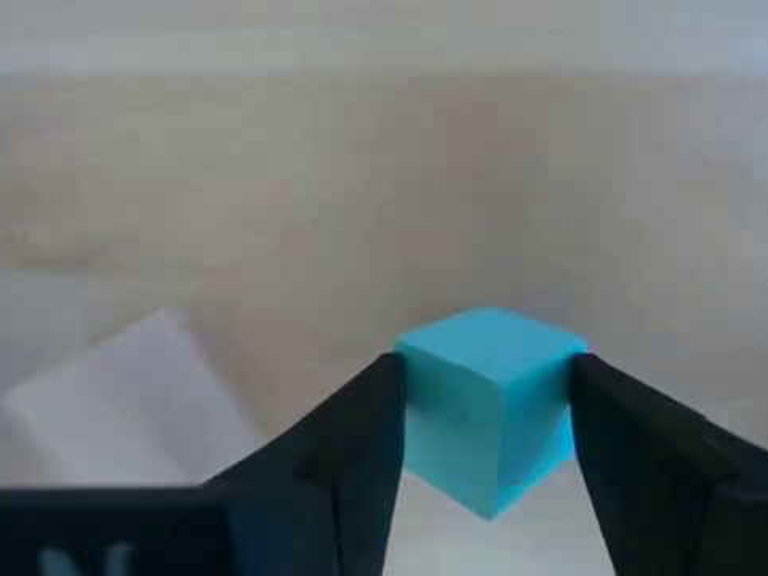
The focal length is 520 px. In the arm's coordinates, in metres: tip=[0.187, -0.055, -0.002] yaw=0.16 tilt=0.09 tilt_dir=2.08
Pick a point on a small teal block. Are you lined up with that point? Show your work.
Small teal block: pixel (487, 359)
Going straight down, the gripper lands at: (496, 372)
Offset right in the picture ≈ -0.002 m
Offset up in the picture ≈ 0.006 m
Picture right, in the arm's axes = (cos(yaw), sin(yaw)) = (cos(0.16), sin(0.16)) = (0.987, 0.159)
Picture up, in the arm's axes = (-sin(yaw), cos(yaw)) = (-0.159, 0.987)
Move = offset right × picture right + offset up × picture up = -0.002 × (0.987, 0.159) + 0.006 × (-0.159, 0.987) = (-0.003, 0.006) m
New position = tip + move = (0.187, -0.055) + (-0.003, 0.006) = (0.184, -0.049) m
Distance to move = √((-0.003)² + 0.006²) = 0.007 m
Lined up (within 0.02 m)? 0.007 < 0.02, so yes
